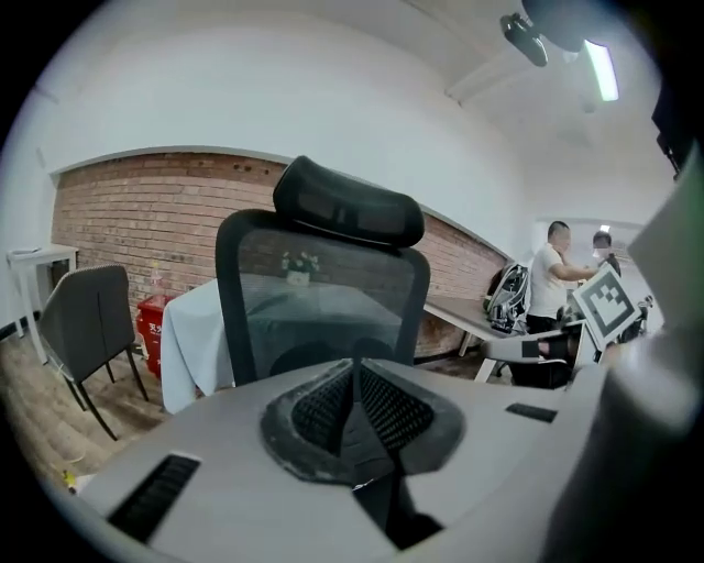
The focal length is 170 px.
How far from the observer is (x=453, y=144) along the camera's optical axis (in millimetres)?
1037

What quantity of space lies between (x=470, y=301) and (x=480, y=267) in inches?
18.53

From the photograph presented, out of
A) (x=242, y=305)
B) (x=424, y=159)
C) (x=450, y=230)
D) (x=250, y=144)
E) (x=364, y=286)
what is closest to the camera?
(x=242, y=305)

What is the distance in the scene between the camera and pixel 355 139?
0.806 metres

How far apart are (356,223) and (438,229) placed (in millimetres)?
1217

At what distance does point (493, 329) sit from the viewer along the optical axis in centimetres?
69.3

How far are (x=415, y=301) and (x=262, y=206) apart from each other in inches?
36.24

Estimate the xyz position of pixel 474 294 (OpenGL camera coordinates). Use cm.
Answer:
(142.2, -16.7, -166.9)

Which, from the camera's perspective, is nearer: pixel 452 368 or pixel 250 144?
pixel 250 144

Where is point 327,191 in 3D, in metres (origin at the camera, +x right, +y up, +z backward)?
(-0.050, 0.179, -0.312)

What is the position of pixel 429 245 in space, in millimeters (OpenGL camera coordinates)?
(642, 282, -1288)

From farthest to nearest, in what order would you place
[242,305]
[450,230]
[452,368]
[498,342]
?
[452,368] → [450,230] → [242,305] → [498,342]

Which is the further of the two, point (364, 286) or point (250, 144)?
point (250, 144)

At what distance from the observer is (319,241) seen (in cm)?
32.5

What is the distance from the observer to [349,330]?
35.2 cm

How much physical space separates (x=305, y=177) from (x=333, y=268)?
186 millimetres

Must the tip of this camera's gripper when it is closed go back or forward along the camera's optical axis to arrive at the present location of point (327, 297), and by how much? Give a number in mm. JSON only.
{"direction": "forward", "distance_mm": 223}

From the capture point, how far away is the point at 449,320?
0.929 meters

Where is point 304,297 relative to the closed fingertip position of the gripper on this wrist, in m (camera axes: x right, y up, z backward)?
(-0.099, 0.019, -0.200)

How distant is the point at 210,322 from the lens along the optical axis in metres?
0.343

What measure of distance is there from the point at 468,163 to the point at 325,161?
50.74 inches

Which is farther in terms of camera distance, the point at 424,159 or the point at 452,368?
the point at 452,368

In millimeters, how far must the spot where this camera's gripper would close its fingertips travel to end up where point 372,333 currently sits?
281

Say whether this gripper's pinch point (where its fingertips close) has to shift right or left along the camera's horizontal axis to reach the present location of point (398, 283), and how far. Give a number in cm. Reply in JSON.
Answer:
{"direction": "right", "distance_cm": 11.1}

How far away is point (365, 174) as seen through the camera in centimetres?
87.4

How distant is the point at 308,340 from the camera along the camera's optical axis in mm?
310

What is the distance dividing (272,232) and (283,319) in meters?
0.161
